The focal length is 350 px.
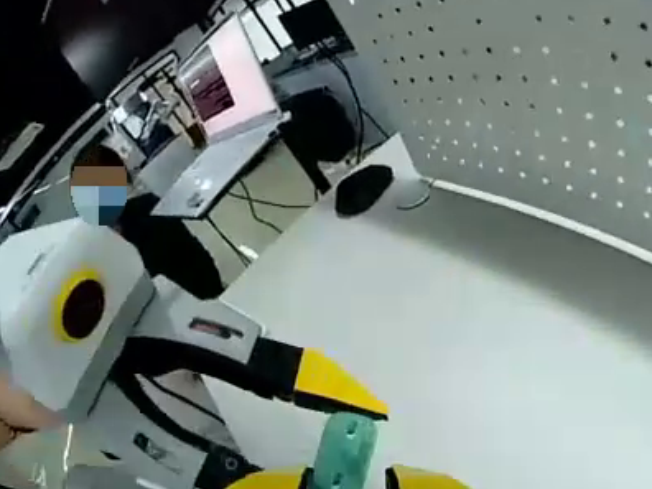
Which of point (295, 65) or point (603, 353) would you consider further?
point (295, 65)

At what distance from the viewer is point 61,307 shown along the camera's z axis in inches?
3.56

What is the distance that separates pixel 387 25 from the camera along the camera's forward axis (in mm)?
288

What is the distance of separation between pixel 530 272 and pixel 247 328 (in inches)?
9.87

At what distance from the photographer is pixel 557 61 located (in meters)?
0.184

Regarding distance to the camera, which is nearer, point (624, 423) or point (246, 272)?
point (624, 423)

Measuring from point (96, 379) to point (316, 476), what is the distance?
10.6 cm

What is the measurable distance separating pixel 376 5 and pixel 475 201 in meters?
0.243

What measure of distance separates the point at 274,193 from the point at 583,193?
256.1 centimetres

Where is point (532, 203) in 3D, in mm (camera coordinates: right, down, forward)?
(208, -50, 309)

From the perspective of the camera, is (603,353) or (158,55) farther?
(158,55)

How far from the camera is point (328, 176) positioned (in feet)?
7.729

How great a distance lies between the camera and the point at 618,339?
187 mm

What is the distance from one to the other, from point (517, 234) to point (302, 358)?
0.878 feet

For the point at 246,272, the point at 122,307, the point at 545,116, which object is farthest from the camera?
the point at 246,272

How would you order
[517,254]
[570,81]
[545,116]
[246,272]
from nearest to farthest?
[570,81] < [545,116] < [517,254] < [246,272]

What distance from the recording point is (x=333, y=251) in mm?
447

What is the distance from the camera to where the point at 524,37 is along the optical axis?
19.2cm

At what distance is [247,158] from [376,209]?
24.9 centimetres

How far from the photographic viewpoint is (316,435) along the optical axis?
266mm

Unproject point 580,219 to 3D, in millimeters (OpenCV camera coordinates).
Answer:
(235, -34, 263)

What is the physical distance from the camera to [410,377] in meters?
0.265

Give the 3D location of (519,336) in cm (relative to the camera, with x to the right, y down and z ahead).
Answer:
(15.4, 6.9, 23.9)
